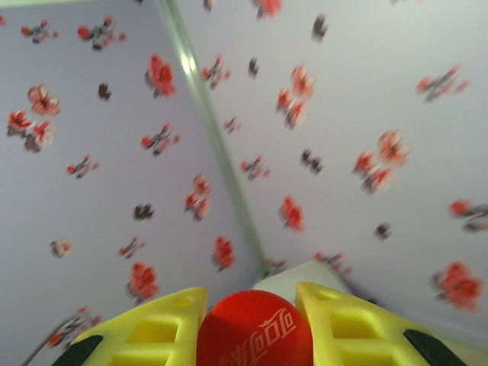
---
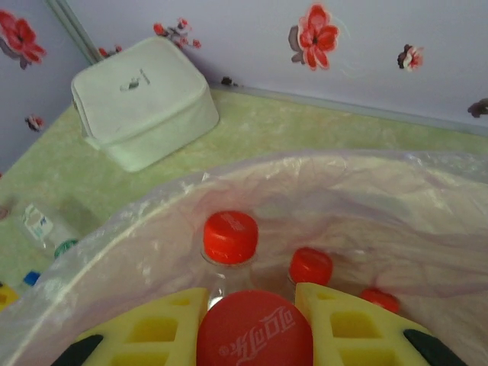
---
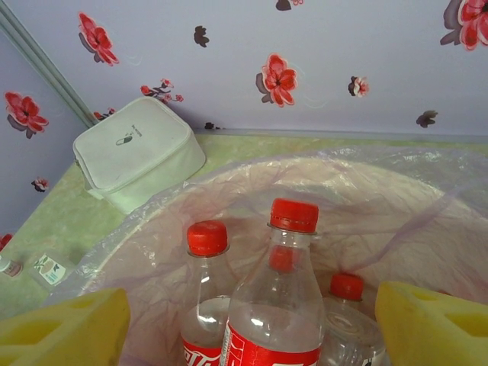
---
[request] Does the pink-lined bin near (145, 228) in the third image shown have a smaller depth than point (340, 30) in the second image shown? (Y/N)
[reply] Y
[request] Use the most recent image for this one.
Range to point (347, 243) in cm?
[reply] 24.7
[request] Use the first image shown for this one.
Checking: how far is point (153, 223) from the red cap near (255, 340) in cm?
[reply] 80.9
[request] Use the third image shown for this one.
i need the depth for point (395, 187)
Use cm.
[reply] 18.1
